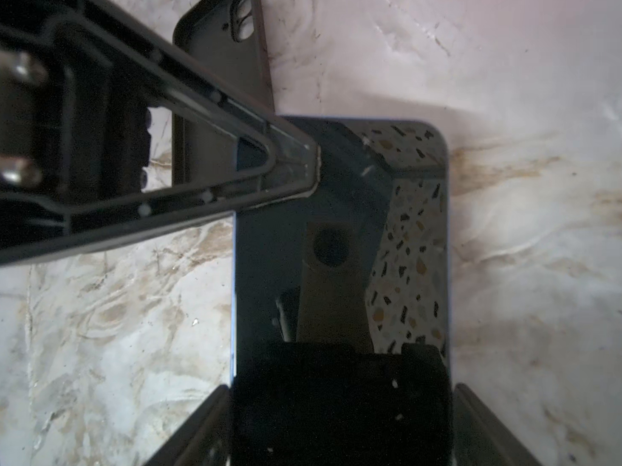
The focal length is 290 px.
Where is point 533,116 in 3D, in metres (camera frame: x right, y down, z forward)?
(0.087, -0.043, 0.102)

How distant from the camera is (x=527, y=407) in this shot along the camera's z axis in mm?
86

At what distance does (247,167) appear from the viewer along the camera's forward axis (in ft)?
0.296

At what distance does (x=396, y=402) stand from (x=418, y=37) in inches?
5.86

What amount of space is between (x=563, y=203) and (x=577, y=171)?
0.040ft

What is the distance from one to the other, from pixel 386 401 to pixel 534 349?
2.11 inches

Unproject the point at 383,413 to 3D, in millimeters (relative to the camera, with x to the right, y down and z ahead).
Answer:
(23, 53, 87)

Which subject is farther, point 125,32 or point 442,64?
point 442,64

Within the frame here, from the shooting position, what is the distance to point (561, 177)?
0.309 ft

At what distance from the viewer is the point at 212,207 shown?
0.277 ft

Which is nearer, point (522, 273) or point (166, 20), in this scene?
point (522, 273)

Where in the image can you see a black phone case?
[223, 72]

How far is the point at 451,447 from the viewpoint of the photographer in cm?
8.4

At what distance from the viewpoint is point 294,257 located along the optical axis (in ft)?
0.329

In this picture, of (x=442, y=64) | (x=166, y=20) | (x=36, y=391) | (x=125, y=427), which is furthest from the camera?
(x=166, y=20)

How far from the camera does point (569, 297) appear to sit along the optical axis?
8.6 centimetres

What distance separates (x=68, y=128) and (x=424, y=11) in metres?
0.150

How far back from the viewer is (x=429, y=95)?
0.411 feet
